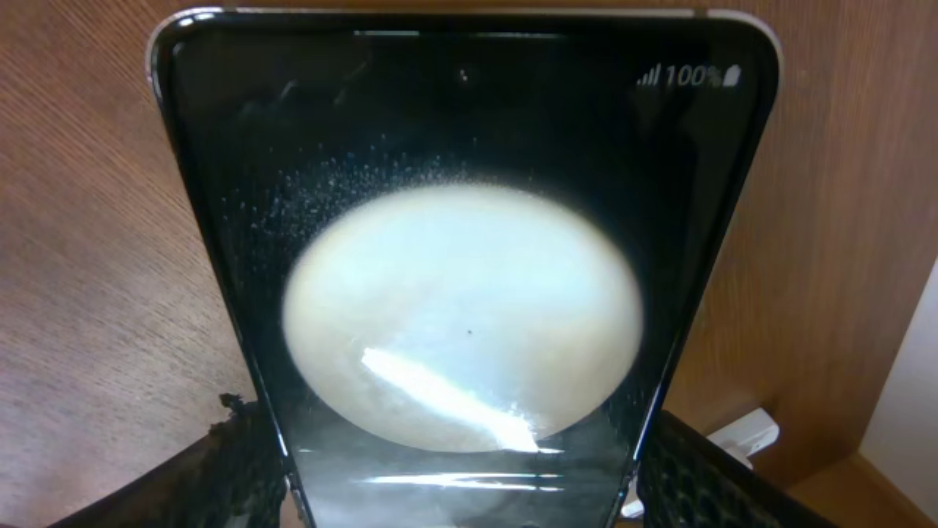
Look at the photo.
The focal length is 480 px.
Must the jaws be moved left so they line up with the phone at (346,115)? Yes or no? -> yes
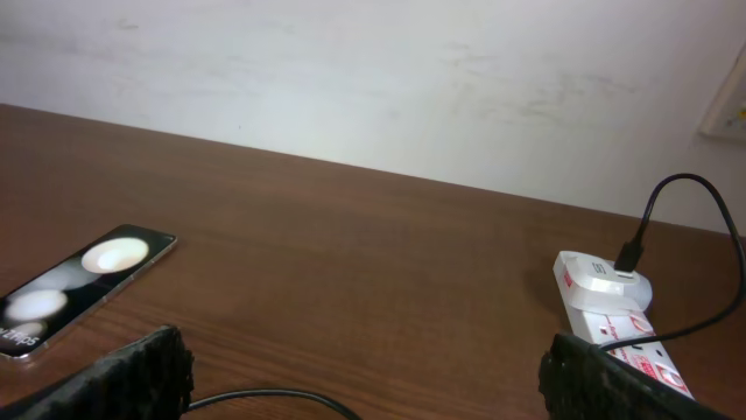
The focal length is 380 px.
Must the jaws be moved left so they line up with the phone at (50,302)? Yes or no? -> yes
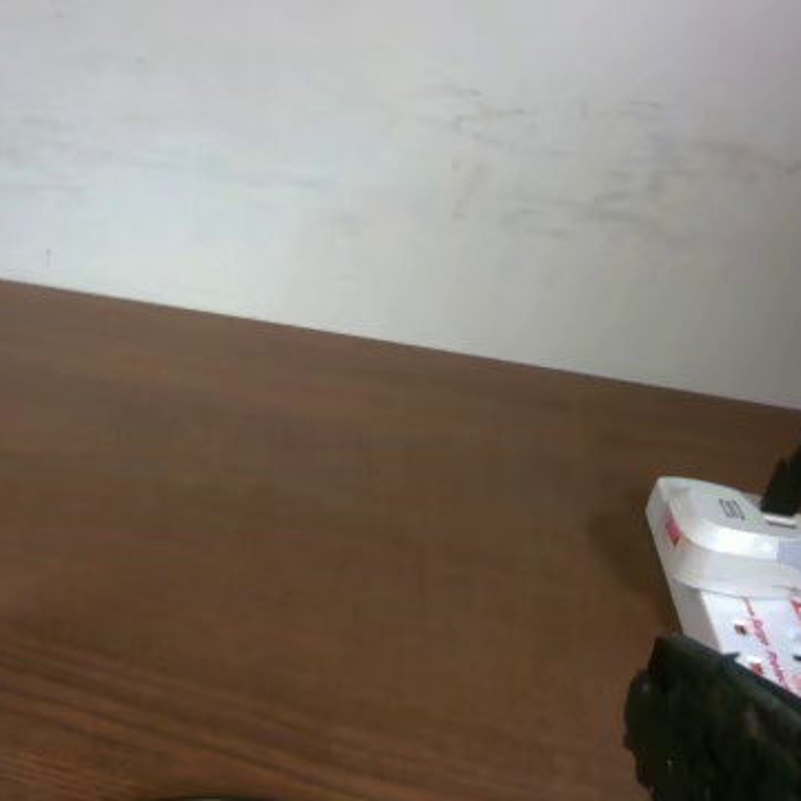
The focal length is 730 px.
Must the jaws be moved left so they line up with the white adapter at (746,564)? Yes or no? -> no
